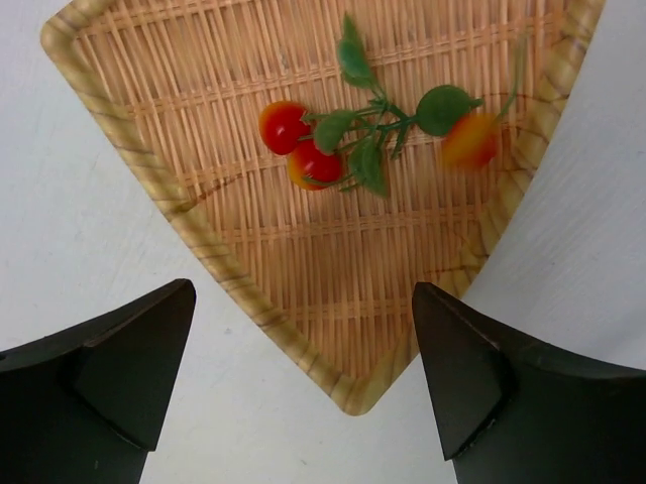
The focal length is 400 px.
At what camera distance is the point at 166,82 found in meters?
0.19

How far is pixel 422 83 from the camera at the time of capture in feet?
0.60

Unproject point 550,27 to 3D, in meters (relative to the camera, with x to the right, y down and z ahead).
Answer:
(0.090, -0.083, 0.149)

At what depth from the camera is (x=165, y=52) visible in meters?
0.19

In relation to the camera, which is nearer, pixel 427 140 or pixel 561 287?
pixel 427 140

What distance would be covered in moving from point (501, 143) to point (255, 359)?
7.82 inches

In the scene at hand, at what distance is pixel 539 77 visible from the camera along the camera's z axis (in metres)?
0.16

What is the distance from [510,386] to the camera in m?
0.07

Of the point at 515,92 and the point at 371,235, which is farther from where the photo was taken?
the point at 371,235

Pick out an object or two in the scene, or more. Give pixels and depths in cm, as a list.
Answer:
- fake fruits (333, 146): 16.6 cm

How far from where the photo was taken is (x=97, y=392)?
8.6cm

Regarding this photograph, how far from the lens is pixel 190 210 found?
20.6 centimetres

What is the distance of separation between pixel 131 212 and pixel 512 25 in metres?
0.22

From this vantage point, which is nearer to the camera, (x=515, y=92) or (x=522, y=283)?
(x=515, y=92)

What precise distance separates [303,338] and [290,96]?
0.399ft

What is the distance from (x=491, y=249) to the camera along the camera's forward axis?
172 mm

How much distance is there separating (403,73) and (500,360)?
5.74 inches

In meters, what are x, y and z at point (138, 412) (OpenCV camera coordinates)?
(-0.048, 0.045, 0.106)
